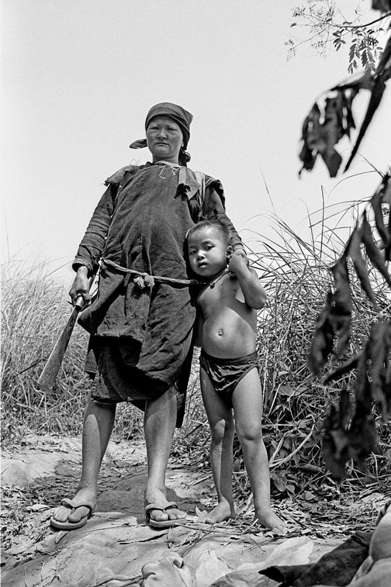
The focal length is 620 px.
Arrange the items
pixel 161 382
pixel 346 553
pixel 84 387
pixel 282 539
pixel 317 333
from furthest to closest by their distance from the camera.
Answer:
1. pixel 84 387
2. pixel 161 382
3. pixel 282 539
4. pixel 346 553
5. pixel 317 333

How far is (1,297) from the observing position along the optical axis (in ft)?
21.1

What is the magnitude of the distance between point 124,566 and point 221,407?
0.75m

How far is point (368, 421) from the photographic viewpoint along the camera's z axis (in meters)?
0.94

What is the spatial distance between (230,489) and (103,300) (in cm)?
97

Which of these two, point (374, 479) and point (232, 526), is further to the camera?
point (374, 479)

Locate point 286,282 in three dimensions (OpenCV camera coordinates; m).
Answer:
(0.57, -0.07, 3.87)

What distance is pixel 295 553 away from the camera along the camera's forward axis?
6.39 feet

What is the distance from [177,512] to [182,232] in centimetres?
120

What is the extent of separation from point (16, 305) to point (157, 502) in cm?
443

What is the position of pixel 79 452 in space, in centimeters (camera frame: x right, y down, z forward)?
(-86, 118, 461)

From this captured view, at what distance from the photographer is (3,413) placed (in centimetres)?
532

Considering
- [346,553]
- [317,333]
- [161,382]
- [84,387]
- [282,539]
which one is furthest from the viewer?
[84,387]

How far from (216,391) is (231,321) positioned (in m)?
0.30

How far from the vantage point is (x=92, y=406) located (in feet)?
8.93

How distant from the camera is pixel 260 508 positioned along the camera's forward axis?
8.07 feet

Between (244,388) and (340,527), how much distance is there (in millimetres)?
751

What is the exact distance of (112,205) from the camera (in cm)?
302

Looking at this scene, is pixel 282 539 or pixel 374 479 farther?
pixel 374 479

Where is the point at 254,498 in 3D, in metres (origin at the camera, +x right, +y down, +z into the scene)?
(0.24, 0.83, 2.51)

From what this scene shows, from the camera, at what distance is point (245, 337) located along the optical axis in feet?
8.61

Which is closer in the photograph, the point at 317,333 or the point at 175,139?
the point at 317,333

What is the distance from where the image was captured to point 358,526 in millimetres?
2605
